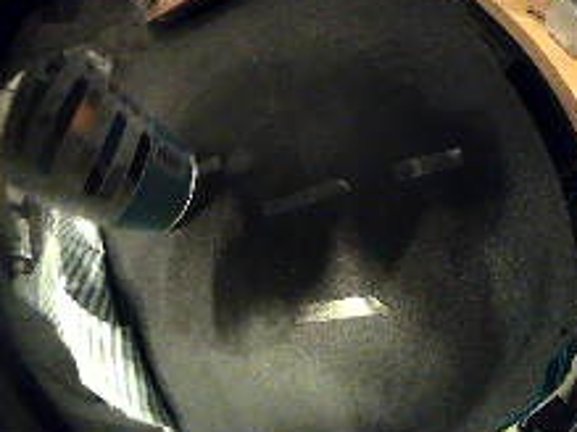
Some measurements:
Camera-to-surface at (385, 351) range in cm?
The surface at (385, 351) sits about 8.6cm away.
The surface at (270, 177) to the surface at (214, 38), how far in cm?
Around 17.7cm, point to point.
More than 7cm between the camera and the surface at (214, 38)? Write 1 for yes and 0 for no.
1
what's the real distance the surface at (212, 246) to the surface at (241, 238)
I need it in cm.
They're about 2.2cm apart.
What depth would a depth sensor at the camera report for the surface at (288, 325) in cm?
10.4cm, roughly.
